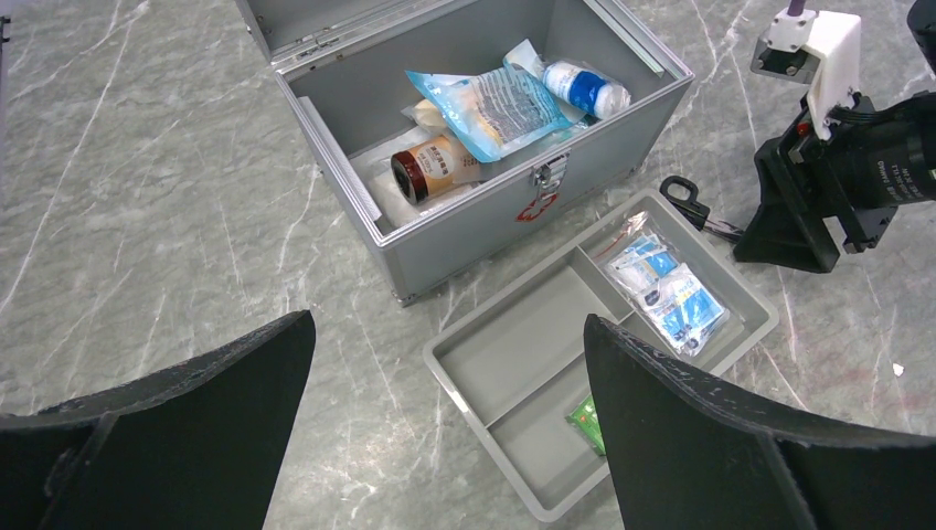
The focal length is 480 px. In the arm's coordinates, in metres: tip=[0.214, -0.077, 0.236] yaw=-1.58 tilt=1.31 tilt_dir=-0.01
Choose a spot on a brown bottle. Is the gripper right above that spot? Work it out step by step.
Brown bottle: pixel (435, 166)
Going straight down, the gripper lands at: (451, 416)
Gap right in the picture ≈ -0.018 m
Gap up in the picture ≈ 0.181 m
Picture right, in the arm's axes = (cos(yaw), sin(yaw)) = (cos(-1.58), sin(-1.58)) = (-0.009, -1.000)
Picture up, in the arm's axes = (-sin(yaw), cos(yaw)) = (1.000, -0.009)
Move = gap right · picture right + gap up · picture up = -0.018 · (-0.009, -1.000) + 0.181 · (1.000, -0.009) = (0.181, 0.016) m
Target = tip + move = (0.214, -0.077) + (0.181, 0.016) = (0.395, -0.061) m
Length of the move = √(0.181² + 0.016²) = 0.182 m
Lined up (within 0.02 m)? 0.182 ≥ 0.02, so no
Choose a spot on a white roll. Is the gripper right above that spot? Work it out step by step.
White roll: pixel (585, 88)
Going straight down, the gripper lands at: (451, 416)
Gap right in the picture ≈ 0.105 m
Gap up in the picture ≈ 0.254 m
Picture right, in the arm's axes = (cos(yaw), sin(yaw)) = (cos(-1.58), sin(-1.58)) = (-0.009, -1.000)
Picture up, in the arm's axes = (-sin(yaw), cos(yaw)) = (1.000, -0.009)
Move = gap right · picture right + gap up · picture up = 0.105 · (-0.009, -1.000) + 0.254 · (1.000, -0.009) = (0.253, -0.107) m
Target = tip + move = (0.214, -0.077) + (0.253, -0.107) = (0.467, -0.184) m
Length of the move = √(0.253² + (-0.107)²) = 0.275 m
Lined up (within 0.02 m)? 0.275 ≥ 0.02, so no
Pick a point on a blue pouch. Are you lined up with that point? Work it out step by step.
Blue pouch: pixel (498, 105)
Going straight down, the gripper lands at: (451, 416)
Gap right in the picture ≈ 0.033 m
Gap up in the picture ≈ 0.240 m
Picture right, in the arm's axes = (cos(yaw), sin(yaw)) = (cos(-1.58), sin(-1.58)) = (-0.009, -1.000)
Picture up, in the arm's axes = (-sin(yaw), cos(yaw)) = (1.000, -0.009)
Move = gap right · picture right + gap up · picture up = 0.033 · (-0.009, -1.000) + 0.240 · (1.000, -0.009) = (0.240, -0.035) m
Target = tip + move = (0.214, -0.077) + (0.240, -0.035) = (0.454, -0.112) m
Length of the move = √(0.240² + (-0.035)²) = 0.243 m
Lined up (within 0.02 m)? 0.243 ≥ 0.02, so no
